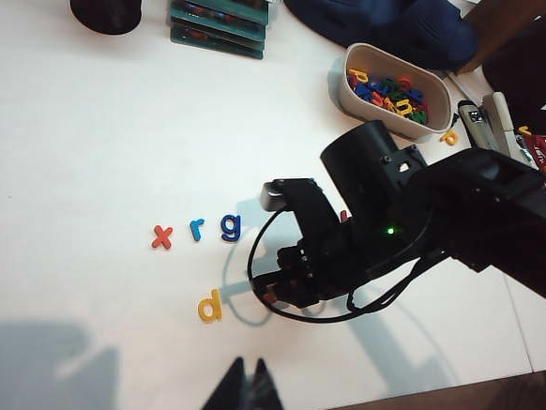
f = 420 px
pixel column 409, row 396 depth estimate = 50 cm
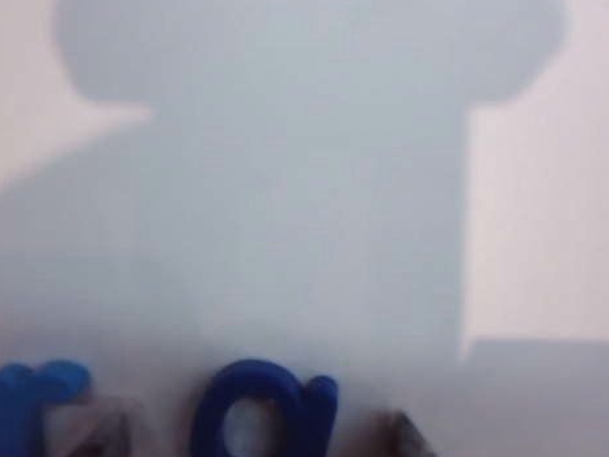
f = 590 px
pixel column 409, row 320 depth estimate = 9 cm
